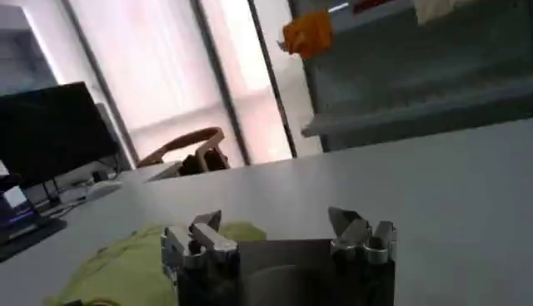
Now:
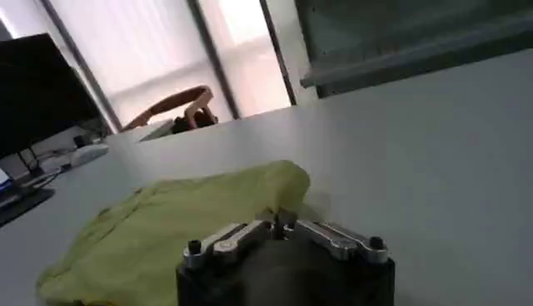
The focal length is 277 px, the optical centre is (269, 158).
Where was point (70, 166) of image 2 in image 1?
[85, 200]
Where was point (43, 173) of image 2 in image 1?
[61, 203]
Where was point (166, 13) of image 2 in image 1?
[189, 62]
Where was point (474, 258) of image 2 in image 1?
out of view
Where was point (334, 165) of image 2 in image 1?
[295, 223]
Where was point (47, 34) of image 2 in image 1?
[83, 82]
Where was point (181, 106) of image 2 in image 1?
[195, 143]
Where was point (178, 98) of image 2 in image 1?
[192, 137]
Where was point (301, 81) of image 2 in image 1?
[303, 130]
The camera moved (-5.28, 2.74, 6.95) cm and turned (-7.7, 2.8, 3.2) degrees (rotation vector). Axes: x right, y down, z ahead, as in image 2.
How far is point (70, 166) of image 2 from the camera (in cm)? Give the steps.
In image 1: (85, 200)
Lens distortion: small
Without the rotation = (85, 200) rotated by (7.7, -2.8, -3.2) degrees = (69, 174)
Parallax in y = 174 - 166 = 8 px, too small to triangulate
Depth by eye ≈ 80.1 cm
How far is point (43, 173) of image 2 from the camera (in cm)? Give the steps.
In image 1: (61, 203)
Lens distortion: small
Without the rotation = (61, 203) rotated by (7.7, -2.8, -3.2) degrees = (44, 179)
Parallax in y = 179 - 173 = 6 px, too small to triangulate
Depth by eye ≈ 87.0 cm
